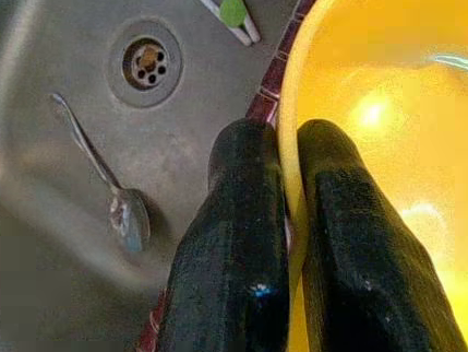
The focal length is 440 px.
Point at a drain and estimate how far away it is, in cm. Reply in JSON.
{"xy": [144, 67], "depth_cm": 42.3}
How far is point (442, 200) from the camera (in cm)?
13.3
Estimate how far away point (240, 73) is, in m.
0.386
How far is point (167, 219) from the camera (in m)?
0.410
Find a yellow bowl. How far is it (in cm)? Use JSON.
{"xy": [445, 48], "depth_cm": 13.0}
